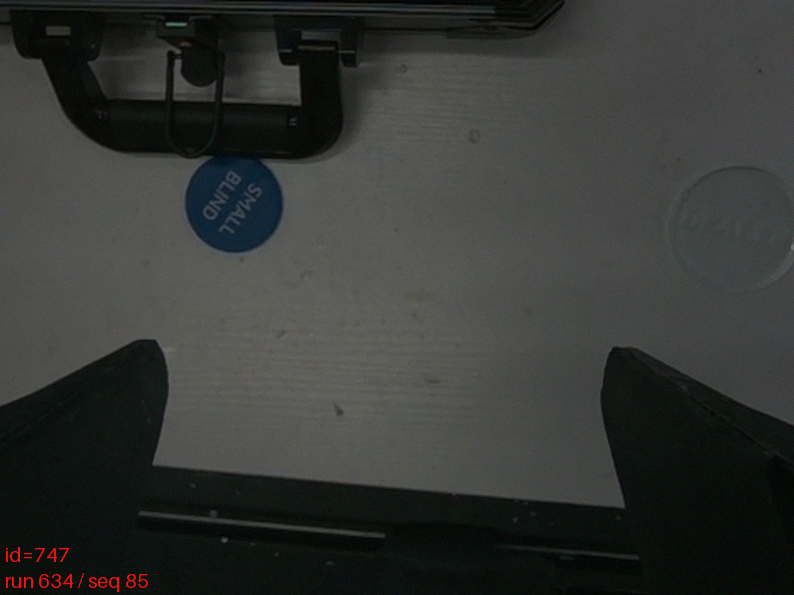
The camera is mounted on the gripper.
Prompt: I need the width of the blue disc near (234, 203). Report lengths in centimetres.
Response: 5.0

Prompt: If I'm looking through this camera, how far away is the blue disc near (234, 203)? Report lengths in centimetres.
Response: 36.2

